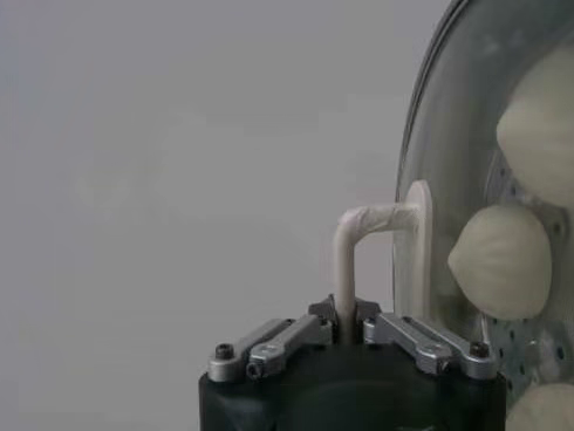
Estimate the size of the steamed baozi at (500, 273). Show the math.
Physical size ~ 7.1 cm
Opposite edges: (500, 205), (500, 319)
Size in pixels = 319 - 205 = 114 px
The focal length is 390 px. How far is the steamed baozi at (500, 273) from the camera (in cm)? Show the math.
Depth = focal length * physical size / size in pixels = 390 * 7.1 / 114 = 24.3 cm
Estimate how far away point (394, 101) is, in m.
0.519
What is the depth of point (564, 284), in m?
0.217
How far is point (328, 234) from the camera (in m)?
0.506
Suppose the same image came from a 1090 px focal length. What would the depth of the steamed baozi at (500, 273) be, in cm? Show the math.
Depth = focal length * physical size / size in pixels = 1090 * 7.1 / 114 = 67.9 cm
